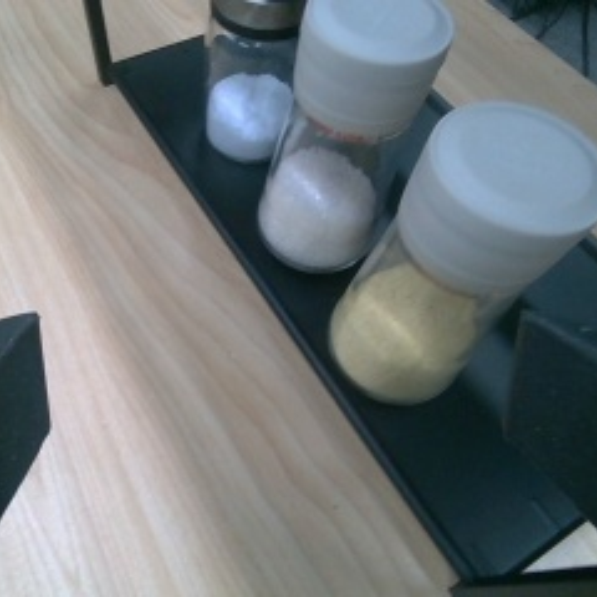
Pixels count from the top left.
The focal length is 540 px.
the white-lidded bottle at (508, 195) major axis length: 5.3 inches
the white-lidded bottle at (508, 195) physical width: 2.1 inches
